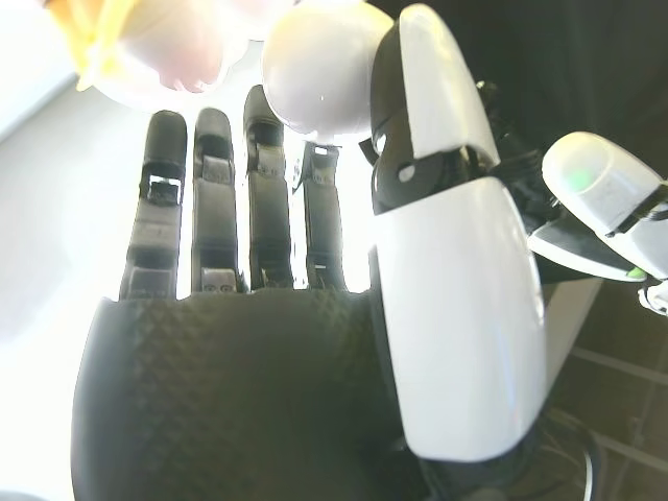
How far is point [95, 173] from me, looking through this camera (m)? 0.304
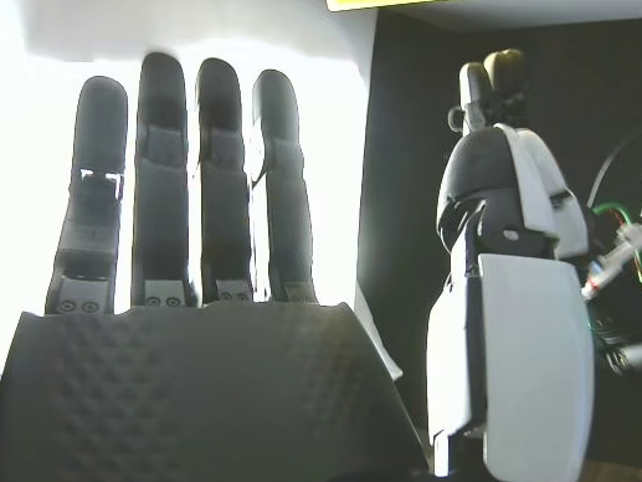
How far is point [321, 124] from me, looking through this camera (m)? 0.567
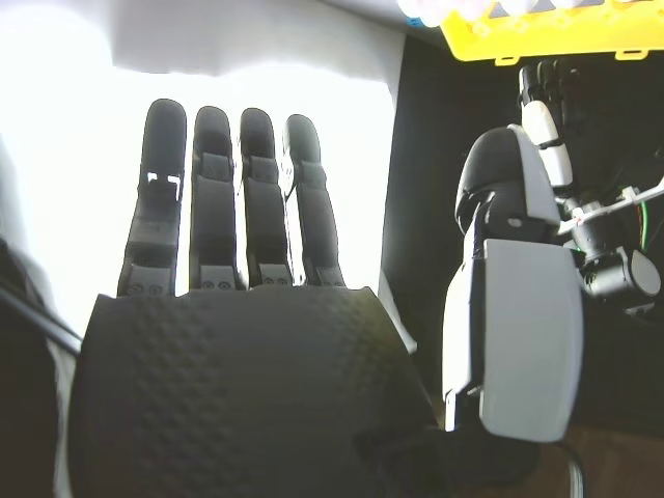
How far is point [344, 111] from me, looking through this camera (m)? 0.530
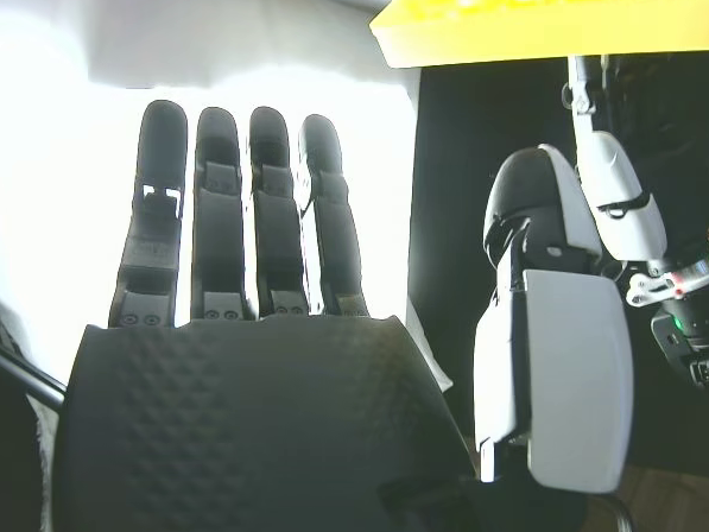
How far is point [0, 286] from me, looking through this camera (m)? 0.345
